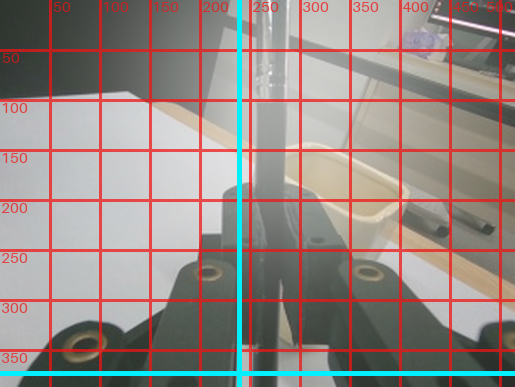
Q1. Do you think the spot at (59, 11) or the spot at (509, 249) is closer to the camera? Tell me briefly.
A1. Going with the spot at (59, 11).

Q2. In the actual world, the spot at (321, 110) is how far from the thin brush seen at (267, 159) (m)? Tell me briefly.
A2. Looks like 1.49 m.

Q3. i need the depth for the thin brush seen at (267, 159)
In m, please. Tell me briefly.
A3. About 0.08 m from the camera.

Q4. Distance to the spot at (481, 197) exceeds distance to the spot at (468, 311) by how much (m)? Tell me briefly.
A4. Around 0.95 m, I think.

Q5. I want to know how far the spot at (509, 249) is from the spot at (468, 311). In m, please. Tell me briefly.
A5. Straight line: 1.88 m.

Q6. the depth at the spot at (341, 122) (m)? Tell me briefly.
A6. I'd estimate 1.47 m.

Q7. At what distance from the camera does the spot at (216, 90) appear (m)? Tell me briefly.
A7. It's roughly 1.83 m from the lens.

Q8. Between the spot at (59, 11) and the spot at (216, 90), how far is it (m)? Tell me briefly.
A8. It comes to 0.83 m.

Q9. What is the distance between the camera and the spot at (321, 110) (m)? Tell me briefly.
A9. Roughly 1.51 m.

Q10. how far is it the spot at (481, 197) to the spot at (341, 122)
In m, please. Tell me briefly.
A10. I get 0.55 m.

